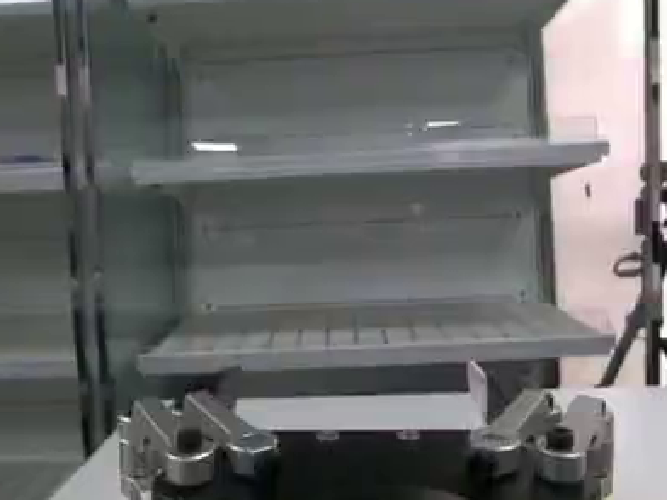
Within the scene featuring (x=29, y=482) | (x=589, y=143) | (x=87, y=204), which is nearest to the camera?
(x=87, y=204)

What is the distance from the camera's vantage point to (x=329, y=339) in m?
1.133

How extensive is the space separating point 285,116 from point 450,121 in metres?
0.415

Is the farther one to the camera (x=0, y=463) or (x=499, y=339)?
(x=0, y=463)

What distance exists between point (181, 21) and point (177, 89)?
0.233 metres

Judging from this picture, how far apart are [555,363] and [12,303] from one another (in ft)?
4.490

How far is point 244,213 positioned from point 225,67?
14.63 inches

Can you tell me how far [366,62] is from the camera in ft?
4.590

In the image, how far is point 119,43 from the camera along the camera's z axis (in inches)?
41.70

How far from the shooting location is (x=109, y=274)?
3.237 ft

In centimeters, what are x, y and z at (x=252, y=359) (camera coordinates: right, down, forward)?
(-15.4, 20.7, 106.5)

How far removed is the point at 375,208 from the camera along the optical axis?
1399mm

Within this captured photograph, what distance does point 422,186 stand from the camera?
54.96 inches

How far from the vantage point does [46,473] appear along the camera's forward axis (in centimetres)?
132.9

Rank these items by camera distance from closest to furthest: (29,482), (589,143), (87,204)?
1. (87,204)
2. (589,143)
3. (29,482)

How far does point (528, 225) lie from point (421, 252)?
0.903 ft

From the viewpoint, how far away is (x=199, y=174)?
1044mm

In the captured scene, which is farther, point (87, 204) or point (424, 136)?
point (424, 136)

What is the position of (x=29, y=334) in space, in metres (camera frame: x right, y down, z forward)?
(-0.670, 0.185, 1.222)

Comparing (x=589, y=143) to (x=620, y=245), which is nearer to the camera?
(x=589, y=143)

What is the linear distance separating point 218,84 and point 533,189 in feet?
2.724

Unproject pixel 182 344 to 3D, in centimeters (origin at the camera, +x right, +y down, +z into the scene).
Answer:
(-30.9, 19.3, 114.5)

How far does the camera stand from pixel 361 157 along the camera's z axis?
3.429 feet
